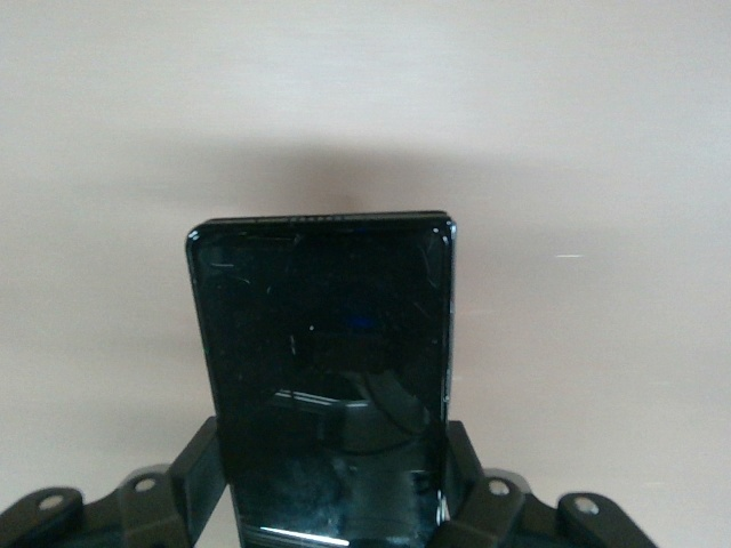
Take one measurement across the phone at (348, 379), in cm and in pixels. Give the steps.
Actual size ~ 7.0 cm
Edges: (210, 379), (449, 379)
Apparent size = 449 - 210 = 239 px
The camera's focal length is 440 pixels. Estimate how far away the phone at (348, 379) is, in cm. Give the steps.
Distance from the camera = focal length * actual size / apparent size = 440 * 7.0 / 239 = 12.9 cm
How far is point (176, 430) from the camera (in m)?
0.261
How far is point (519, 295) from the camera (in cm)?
24.2
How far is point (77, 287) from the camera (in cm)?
23.2
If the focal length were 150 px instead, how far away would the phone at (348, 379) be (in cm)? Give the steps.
Distance from the camera = focal length * actual size / apparent size = 150 * 7.0 / 239 = 4.4 cm
